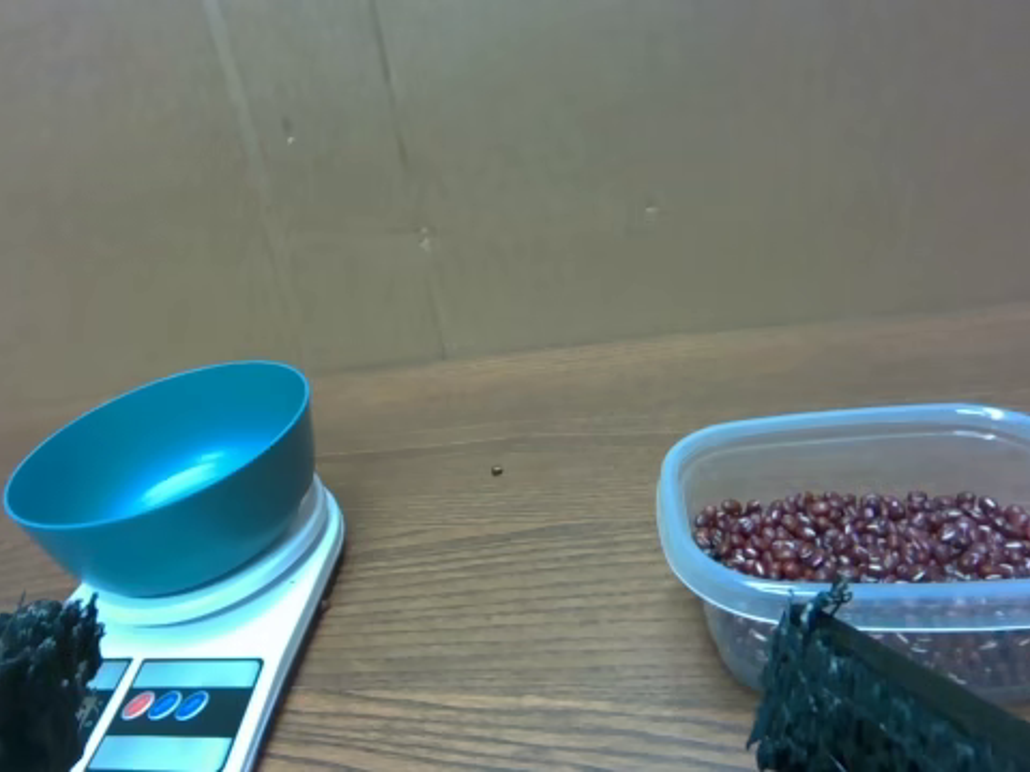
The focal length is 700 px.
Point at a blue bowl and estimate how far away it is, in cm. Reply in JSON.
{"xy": [200, 440], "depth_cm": 45.7}
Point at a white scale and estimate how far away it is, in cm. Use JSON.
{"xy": [200, 646], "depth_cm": 34.2}
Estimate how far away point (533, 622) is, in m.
0.341
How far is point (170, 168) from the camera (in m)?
0.632
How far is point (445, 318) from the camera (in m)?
0.640
